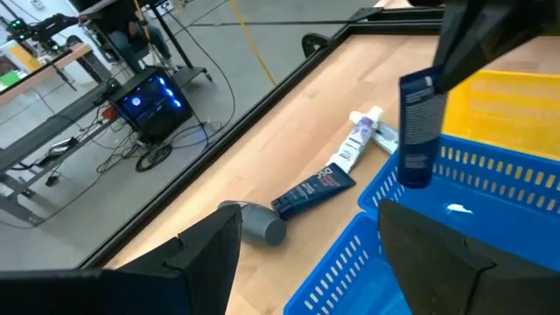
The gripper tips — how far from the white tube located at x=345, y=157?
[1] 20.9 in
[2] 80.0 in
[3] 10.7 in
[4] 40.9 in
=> 3
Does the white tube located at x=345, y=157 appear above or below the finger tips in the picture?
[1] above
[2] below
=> 1
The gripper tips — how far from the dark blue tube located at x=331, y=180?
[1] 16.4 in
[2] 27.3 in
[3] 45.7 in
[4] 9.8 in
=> 4
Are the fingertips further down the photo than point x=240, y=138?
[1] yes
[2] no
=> 1
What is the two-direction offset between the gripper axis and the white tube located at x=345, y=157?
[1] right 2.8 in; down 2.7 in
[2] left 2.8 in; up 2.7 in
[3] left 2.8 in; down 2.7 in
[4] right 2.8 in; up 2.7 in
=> 1
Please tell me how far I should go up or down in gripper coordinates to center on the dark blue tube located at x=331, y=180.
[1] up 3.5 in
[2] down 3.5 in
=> 2
